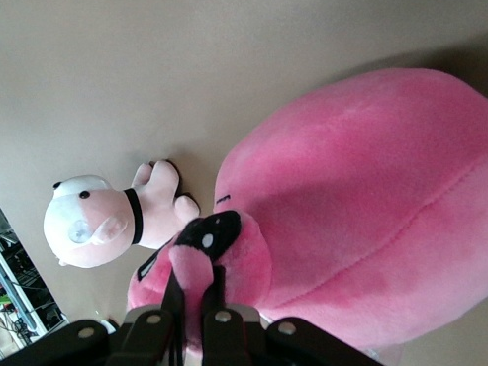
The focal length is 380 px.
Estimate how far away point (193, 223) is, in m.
0.157
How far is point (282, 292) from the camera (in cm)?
15.7
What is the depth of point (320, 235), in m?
0.163
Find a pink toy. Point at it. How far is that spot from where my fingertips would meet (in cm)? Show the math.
Where the fingertips would meet: at (197, 286), depth ≈ 16.4 cm
Pink toy: at (382, 195), depth ≈ 16.7 cm
Ahead = object depth - fingertip depth = 16.7 - 16.4 = 0.3 cm
Right of the fingertips ≈ 8.0 cm
Down from the fingertips ≈ -3.9 cm
Straight-line distance = √(ahead² + right² + down²) = √(0.3² + 8.0² + (-3.9)²) = 8.9 cm
